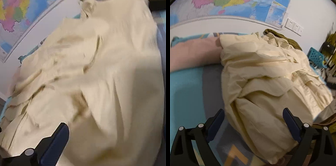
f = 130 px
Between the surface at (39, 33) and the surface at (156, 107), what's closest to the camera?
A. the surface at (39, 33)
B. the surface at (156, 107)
B
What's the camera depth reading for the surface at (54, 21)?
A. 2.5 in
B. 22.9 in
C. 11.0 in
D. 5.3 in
B
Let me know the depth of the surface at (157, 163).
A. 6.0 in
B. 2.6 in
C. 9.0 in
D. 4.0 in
D
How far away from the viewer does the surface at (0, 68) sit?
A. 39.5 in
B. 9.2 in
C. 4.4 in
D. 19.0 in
A
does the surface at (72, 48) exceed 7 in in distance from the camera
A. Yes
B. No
A
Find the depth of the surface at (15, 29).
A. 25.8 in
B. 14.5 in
A
